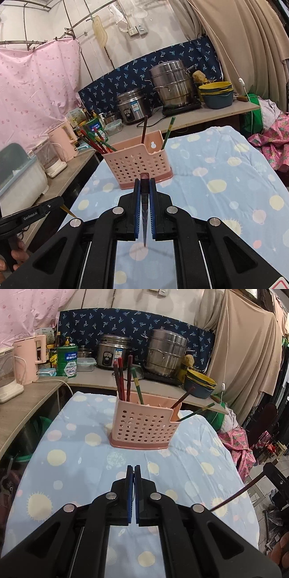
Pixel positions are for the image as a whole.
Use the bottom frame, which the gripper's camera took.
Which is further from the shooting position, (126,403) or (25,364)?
(25,364)

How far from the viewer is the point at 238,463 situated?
83.6 cm

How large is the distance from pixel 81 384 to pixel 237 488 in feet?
2.698

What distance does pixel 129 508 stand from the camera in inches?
2.82

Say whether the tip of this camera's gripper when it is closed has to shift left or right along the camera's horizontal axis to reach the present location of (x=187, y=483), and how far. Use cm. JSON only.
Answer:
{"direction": "right", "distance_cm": 12.9}

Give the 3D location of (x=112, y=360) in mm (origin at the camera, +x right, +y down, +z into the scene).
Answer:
(-206, -500, 819)

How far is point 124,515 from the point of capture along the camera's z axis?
66mm

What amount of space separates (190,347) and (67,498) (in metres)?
1.353

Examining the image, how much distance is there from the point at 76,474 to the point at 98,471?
54mm

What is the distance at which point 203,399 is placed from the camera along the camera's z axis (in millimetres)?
893

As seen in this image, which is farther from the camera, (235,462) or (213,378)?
(213,378)

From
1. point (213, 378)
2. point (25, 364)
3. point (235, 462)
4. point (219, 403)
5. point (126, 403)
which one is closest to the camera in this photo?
point (126, 403)

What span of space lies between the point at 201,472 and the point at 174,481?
0.108 metres

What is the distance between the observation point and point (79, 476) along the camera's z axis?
276mm

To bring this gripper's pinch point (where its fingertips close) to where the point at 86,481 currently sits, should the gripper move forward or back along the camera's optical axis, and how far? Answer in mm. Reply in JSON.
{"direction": "forward", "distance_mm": 144}

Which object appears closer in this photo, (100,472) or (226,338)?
(100,472)

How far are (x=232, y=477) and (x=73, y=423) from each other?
0.576m

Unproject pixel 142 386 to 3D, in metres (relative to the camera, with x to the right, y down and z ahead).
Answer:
(-0.011, -0.269, 0.753)

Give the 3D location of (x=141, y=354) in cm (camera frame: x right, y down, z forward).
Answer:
(-1.3, -71.1, 108.7)

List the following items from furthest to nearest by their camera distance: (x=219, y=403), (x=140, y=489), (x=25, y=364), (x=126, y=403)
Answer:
1. (x=219, y=403)
2. (x=25, y=364)
3. (x=126, y=403)
4. (x=140, y=489)

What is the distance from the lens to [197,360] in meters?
1.041

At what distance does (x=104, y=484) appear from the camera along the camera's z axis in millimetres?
284

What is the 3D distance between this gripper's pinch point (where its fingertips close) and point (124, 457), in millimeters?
234

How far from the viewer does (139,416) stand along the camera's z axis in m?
0.324

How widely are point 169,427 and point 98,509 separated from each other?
1.089ft

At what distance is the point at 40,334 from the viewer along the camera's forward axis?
0.594 m

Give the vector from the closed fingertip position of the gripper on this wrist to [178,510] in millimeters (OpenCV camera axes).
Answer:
(31, 9, -63)
